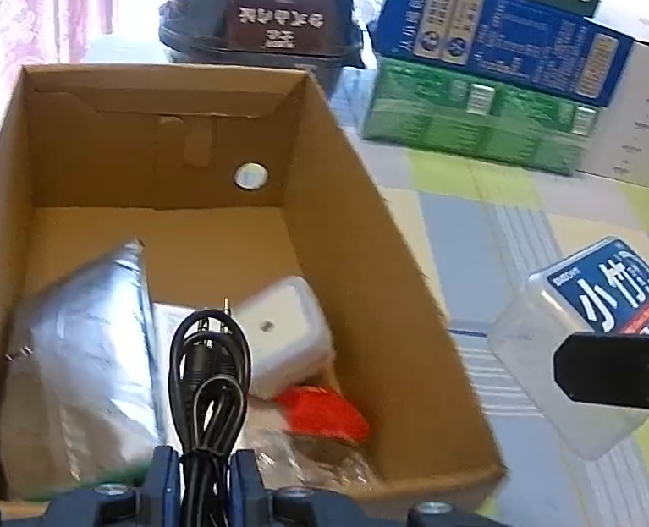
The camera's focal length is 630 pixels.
Query: Which of these is closer to the viewer: the spot at (107,161) or the red wrapper seen at (323,412)?
Result: the red wrapper seen at (323,412)
Query: how far away is the silver foil pouch seen at (77,379) from the camera in this shot
Result: 10.7 inches
Query: depth of the white plastic case seen at (283,332)
Result: 14.3 inches
Query: Range to the open cardboard box seen at (400,277)?
Result: 12.6 inches
